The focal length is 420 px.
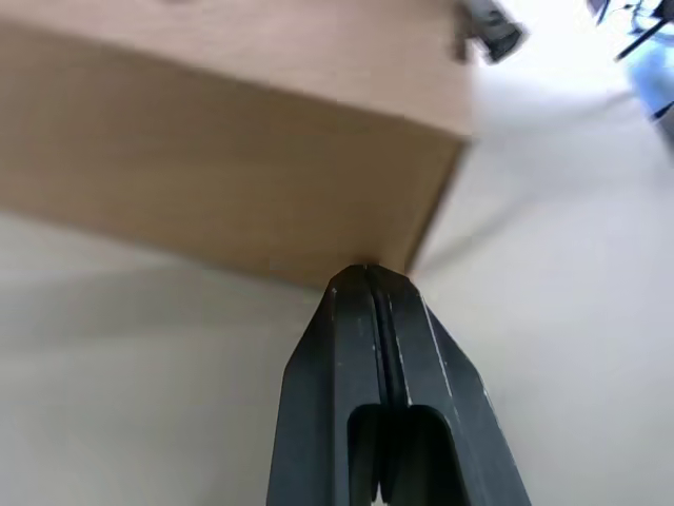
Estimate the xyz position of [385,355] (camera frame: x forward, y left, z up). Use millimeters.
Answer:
(65, -8, -16)

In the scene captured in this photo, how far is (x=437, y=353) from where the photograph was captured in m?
0.065

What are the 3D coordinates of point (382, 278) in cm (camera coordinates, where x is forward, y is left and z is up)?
(7.7, -0.9, -0.4)

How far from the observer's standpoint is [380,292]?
75 mm

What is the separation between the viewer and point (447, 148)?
6.8 cm

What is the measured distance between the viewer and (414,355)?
6.4 centimetres

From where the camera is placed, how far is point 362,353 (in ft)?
0.210

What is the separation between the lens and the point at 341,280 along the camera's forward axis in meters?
0.077

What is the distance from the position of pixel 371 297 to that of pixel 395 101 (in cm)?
3.3

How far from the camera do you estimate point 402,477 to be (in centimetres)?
6.3

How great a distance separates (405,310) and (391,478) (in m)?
0.027

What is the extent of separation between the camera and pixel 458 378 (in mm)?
63

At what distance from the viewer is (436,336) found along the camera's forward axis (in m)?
0.068

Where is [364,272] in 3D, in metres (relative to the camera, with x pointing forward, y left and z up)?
(0.079, -0.005, -0.003)
